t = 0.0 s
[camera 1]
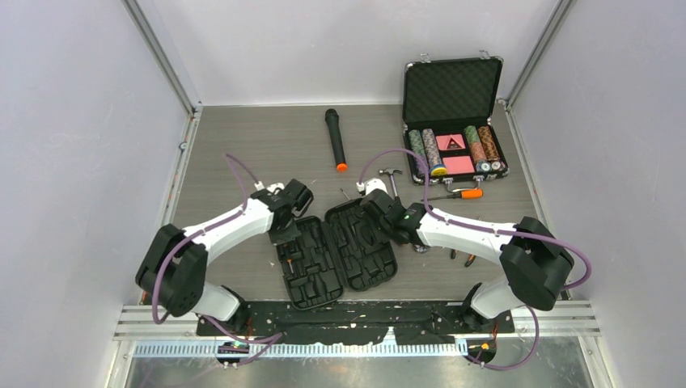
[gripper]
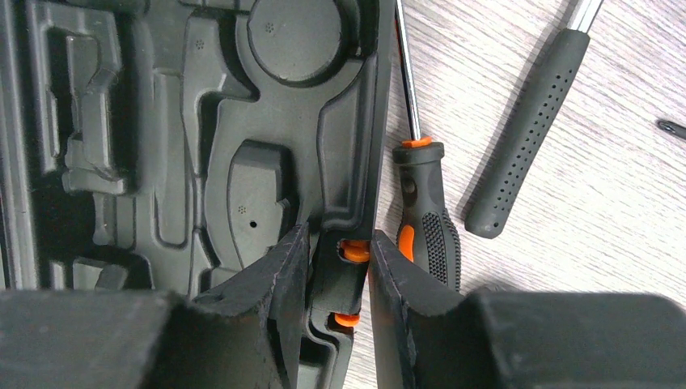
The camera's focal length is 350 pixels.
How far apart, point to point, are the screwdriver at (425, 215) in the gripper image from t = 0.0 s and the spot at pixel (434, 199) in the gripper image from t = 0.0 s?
0.010 meters
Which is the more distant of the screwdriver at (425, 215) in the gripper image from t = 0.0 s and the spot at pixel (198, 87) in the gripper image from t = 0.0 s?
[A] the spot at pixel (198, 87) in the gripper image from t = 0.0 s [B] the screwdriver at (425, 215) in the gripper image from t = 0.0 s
[B] the screwdriver at (425, 215) in the gripper image from t = 0.0 s
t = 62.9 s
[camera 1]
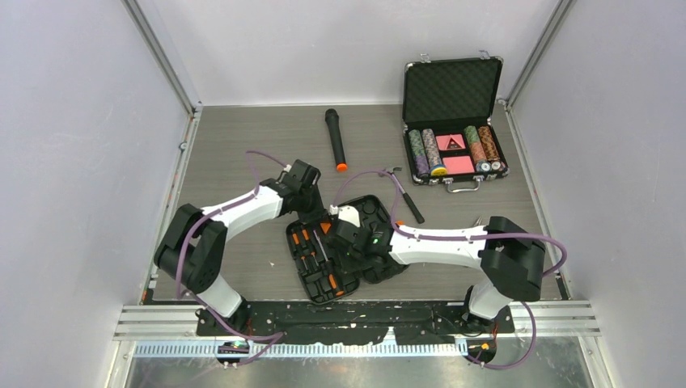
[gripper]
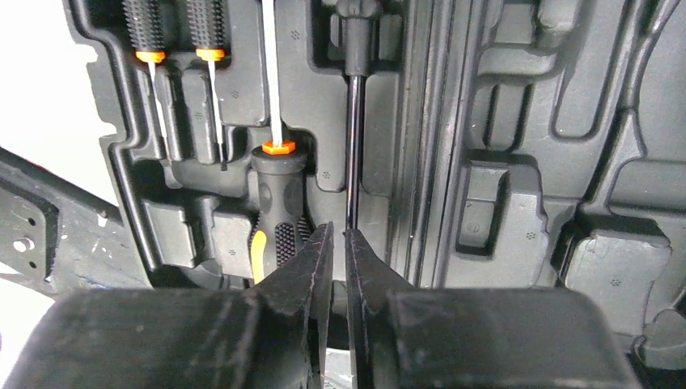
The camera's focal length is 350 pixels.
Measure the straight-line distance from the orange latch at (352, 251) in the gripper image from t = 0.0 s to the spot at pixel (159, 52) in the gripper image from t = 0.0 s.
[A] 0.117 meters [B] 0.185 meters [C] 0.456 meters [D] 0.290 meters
[A] 0.117 meters
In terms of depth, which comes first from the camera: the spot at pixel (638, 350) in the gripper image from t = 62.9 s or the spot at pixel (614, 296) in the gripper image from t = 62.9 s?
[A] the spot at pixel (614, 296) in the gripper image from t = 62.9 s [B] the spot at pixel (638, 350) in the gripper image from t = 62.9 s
[A] the spot at pixel (614, 296) in the gripper image from t = 62.9 s
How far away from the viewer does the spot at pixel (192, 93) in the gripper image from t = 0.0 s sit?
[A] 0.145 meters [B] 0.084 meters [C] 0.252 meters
[A] 0.145 meters
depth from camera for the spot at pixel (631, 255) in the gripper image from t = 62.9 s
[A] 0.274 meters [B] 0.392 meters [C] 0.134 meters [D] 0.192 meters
[C] 0.134 meters
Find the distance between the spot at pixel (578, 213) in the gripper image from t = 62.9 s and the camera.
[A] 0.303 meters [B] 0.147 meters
[B] 0.147 meters
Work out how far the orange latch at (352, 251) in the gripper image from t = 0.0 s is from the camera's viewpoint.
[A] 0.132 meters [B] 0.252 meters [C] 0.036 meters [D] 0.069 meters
[A] 0.132 meters
